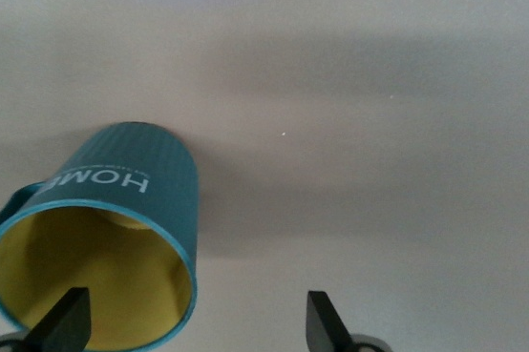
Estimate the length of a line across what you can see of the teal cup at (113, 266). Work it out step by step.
Real size ≈ 8.7 cm
Endpoints: (48, 178), (167, 340)
Size in pixels = √((167 − 48)² + (340 − 178)²) = 201 px
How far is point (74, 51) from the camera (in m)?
0.197
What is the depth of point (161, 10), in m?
0.189
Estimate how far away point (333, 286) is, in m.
0.272
